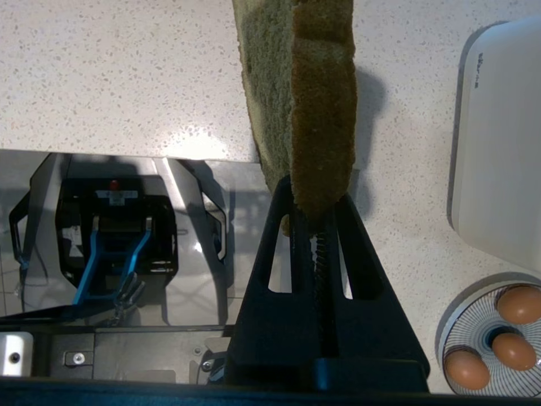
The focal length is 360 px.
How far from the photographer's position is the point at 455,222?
414 mm

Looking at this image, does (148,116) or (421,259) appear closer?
(148,116)

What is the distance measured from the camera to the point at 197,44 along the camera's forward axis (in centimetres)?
37.3

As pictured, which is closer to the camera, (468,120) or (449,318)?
(468,120)

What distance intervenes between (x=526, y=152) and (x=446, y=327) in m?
0.24

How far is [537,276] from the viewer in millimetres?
462

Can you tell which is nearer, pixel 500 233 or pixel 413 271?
pixel 500 233

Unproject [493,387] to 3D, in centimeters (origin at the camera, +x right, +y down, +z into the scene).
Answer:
(29.5, 24.4, 47.4)

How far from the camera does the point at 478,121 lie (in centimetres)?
36.6

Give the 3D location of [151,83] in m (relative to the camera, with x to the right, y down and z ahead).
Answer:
(-0.123, -0.124, 0.379)

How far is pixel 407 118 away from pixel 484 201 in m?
0.12

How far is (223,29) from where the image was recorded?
37.0 centimetres

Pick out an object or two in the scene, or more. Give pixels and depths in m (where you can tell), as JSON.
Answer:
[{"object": "thin tan crust", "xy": [301, 96]}, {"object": "white two-slot plastic toaster", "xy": [537, 135], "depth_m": 0.295}]

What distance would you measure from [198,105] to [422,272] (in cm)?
33.3

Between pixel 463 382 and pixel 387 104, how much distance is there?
35.3cm

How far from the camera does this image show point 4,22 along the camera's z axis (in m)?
0.36

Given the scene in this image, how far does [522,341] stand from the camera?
44.5 cm

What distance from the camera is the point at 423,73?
0.40 meters
